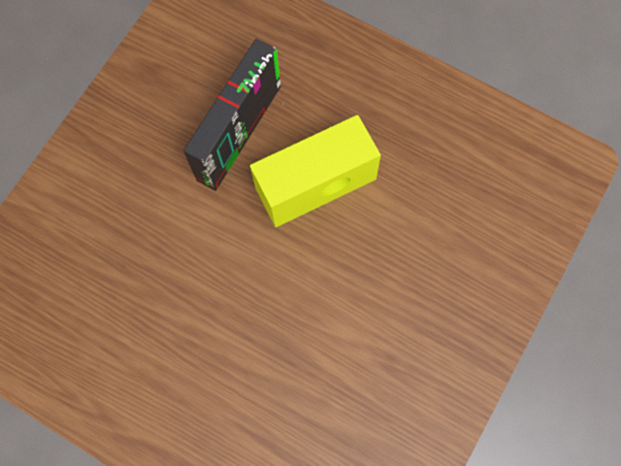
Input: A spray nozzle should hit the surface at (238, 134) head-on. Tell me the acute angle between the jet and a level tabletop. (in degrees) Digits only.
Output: 0
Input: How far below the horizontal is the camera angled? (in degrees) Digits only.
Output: 73
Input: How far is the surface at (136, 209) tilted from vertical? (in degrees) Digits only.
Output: 90
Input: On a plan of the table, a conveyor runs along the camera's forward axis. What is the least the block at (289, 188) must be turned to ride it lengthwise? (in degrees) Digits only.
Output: 66
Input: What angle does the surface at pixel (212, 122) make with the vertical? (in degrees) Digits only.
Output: 90
